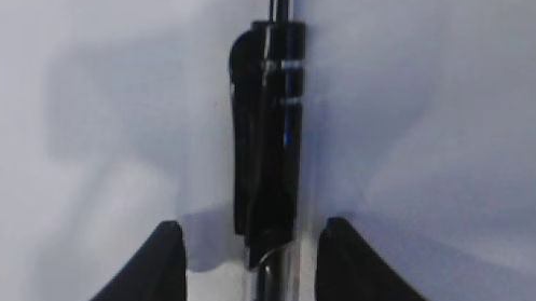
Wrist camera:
**Question:** I'm trying to aim at the pen at (265,60) — tell me the sideways and up/down shift. [centimetres] Roughly is fine. Return JSON. Use signs: + is right and down.
**Answer:** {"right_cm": 0, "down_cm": -4}

